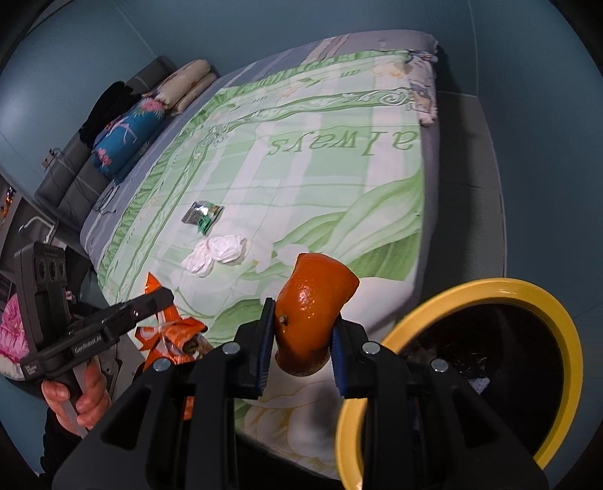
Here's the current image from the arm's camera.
Depth comparison of the spot at (x=121, y=149) and the orange peel at (x=313, y=309): the farther is the spot at (x=121, y=149).
Looking at the spot at (x=381, y=352) and the orange snack wrapper at (x=170, y=335), the one further back is the orange snack wrapper at (x=170, y=335).
distance from the spot at (x=186, y=119) to the orange peel at (x=313, y=309) is roughly one thousand five hundred fifty-five millimetres
